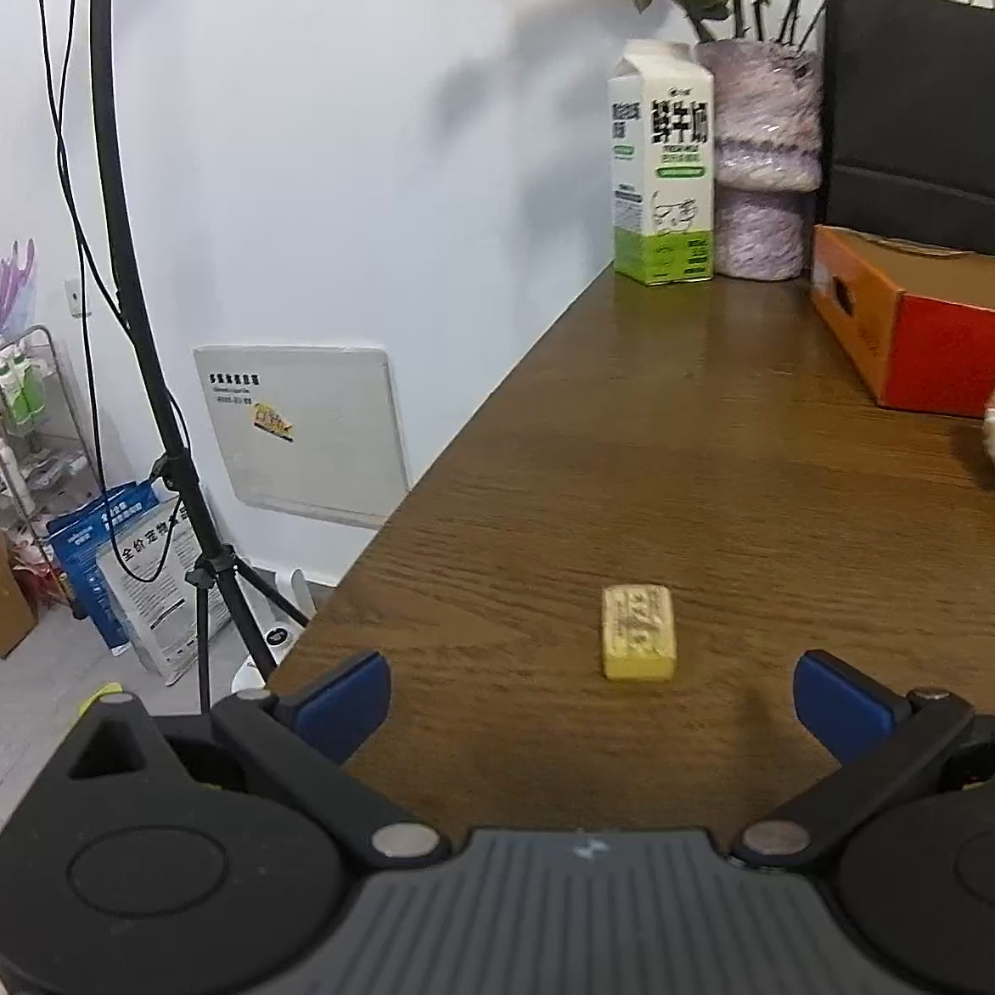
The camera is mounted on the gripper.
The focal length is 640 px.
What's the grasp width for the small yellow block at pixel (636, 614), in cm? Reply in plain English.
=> The small yellow block at pixel (636, 614) is approximately 2.2 centimetres in width.
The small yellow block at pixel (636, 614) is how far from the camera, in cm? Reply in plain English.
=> Judging by eye, the small yellow block at pixel (636, 614) is 20.0 centimetres from the camera.
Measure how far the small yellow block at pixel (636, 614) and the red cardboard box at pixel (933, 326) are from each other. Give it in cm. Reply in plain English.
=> As the crow flies, the small yellow block at pixel (636, 614) to the red cardboard box at pixel (933, 326) is 24.6 centimetres.
